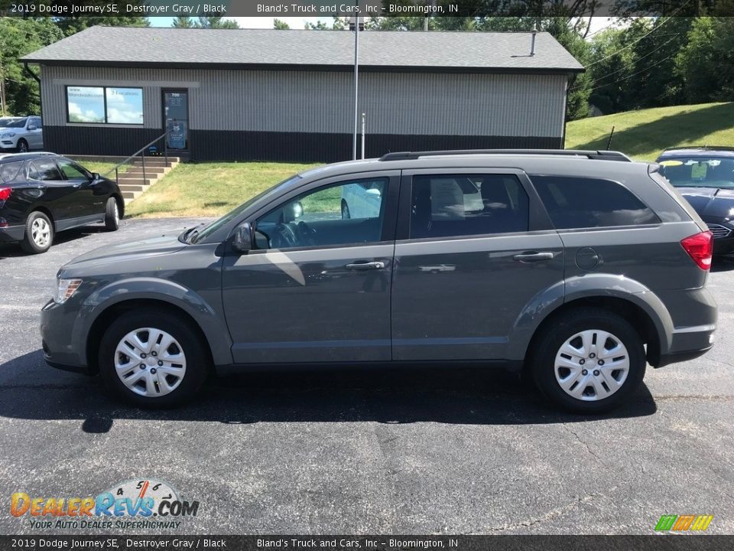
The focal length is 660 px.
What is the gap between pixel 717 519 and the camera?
3.29 metres

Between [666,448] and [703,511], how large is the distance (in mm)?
732

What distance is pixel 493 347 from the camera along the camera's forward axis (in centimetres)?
452

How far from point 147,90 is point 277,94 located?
4617 millimetres

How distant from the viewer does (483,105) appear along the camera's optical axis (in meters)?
23.0

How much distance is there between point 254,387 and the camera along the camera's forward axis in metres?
5.11

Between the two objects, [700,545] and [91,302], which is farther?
[91,302]

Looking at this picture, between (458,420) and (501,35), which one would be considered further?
(501,35)

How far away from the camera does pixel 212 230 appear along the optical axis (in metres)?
4.69

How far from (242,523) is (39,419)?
202 cm

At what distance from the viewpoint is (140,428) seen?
433cm

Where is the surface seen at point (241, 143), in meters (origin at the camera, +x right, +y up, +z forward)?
(-4.44, 4.66, 23.25)

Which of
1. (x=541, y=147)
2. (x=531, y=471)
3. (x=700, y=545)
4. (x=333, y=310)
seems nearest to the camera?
(x=700, y=545)

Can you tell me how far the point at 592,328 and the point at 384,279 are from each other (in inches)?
56.8

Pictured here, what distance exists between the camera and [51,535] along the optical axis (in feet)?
10.4

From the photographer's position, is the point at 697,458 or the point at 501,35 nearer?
the point at 697,458

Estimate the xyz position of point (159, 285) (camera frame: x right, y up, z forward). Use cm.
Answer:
(-140, -7, 443)

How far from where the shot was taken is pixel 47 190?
11.1 meters

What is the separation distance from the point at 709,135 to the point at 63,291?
32.3 meters

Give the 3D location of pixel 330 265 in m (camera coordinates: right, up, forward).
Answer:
(-0.24, 0.06, 4.41)

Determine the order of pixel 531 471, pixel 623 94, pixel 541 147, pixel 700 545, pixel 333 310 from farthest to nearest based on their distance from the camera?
1. pixel 623 94
2. pixel 541 147
3. pixel 333 310
4. pixel 531 471
5. pixel 700 545

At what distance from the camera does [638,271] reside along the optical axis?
4.41 metres

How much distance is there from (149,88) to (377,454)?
2206cm
